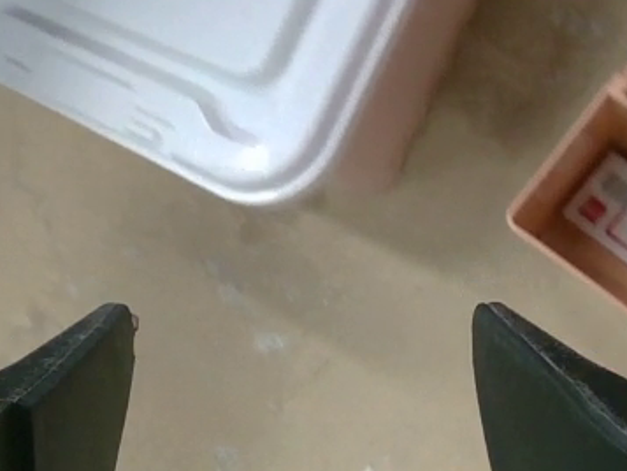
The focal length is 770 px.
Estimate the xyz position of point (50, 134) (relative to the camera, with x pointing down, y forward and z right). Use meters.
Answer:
(-0.066, 0.498, -0.173)

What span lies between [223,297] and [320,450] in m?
0.101

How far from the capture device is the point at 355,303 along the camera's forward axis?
1.332ft

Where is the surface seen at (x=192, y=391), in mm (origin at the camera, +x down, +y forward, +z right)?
(89, 437, -70)

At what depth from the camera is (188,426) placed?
0.435 m

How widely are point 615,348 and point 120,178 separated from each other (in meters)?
0.299

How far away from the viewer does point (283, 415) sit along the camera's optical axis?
1.358 ft

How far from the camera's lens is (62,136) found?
0.494 meters

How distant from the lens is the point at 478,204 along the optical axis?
1.270ft

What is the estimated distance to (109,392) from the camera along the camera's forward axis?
0.434 ft

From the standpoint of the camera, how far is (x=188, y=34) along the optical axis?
0.917 feet

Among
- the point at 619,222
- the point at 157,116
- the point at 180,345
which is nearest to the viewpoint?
the point at 157,116

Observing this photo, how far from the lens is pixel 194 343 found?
44.0 centimetres

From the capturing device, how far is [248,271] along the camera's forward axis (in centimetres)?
43.2

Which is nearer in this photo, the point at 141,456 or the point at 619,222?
the point at 619,222

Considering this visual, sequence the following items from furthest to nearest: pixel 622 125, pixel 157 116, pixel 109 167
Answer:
pixel 109 167 → pixel 622 125 → pixel 157 116

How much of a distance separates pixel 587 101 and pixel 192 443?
11.03 inches

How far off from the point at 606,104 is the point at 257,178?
13.8 centimetres

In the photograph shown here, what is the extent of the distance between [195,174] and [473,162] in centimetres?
16.8

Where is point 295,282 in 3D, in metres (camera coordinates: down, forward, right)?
(0.026, 0.420, -0.010)

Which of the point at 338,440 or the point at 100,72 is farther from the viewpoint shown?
the point at 338,440

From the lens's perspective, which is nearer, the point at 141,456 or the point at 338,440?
the point at 338,440

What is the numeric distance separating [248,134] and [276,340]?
0.178 m
